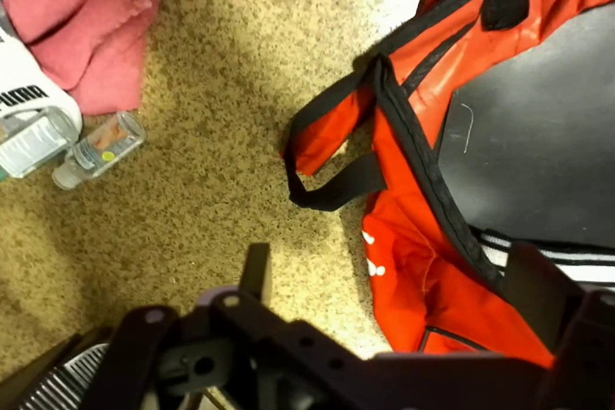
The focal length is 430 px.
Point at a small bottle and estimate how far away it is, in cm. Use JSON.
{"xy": [102, 149], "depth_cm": 40.5}
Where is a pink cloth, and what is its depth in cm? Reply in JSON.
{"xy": [81, 34], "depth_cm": 36.7}
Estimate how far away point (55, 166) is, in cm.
44.5
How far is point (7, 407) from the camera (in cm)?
41.2
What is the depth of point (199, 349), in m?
0.111
